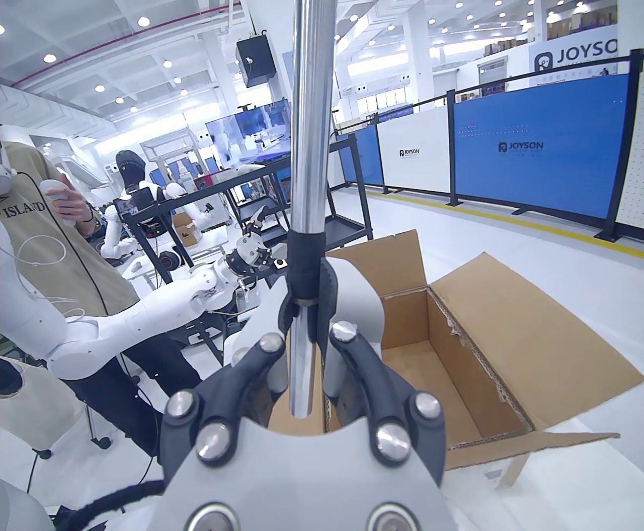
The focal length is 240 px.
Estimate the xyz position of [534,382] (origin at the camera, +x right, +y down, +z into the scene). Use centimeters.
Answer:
(26.3, 13.6, 27.5)

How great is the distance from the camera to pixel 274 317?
98mm

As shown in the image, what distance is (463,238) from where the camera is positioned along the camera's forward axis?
2.069 m

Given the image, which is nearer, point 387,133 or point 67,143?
point 387,133

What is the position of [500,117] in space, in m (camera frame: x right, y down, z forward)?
(1.587, -1.298, 1.921)

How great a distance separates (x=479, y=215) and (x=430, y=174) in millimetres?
817

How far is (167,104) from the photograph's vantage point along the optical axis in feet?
15.348

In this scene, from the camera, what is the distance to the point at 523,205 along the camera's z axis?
6.806 ft

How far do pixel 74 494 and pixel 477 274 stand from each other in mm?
1935

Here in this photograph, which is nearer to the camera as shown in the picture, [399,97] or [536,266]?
[536,266]

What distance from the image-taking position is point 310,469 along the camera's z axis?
0.055m

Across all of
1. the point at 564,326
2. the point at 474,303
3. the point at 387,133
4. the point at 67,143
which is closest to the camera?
the point at 564,326

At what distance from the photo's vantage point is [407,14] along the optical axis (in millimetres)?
3816

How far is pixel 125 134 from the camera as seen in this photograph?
15.487 feet

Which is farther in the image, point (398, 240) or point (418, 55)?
point (418, 55)

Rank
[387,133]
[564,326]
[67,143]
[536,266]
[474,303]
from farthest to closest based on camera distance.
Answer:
[67,143] > [387,133] > [536,266] > [474,303] > [564,326]

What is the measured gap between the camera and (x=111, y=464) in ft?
3.892

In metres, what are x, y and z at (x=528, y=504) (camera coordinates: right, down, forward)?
(0.286, 0.313, 0.290)

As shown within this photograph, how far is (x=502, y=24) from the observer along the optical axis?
3.940 meters

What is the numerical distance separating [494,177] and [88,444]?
3688 millimetres

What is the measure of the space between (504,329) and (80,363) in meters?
0.795

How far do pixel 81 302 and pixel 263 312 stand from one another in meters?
0.809

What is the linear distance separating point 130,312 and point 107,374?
0.417 metres
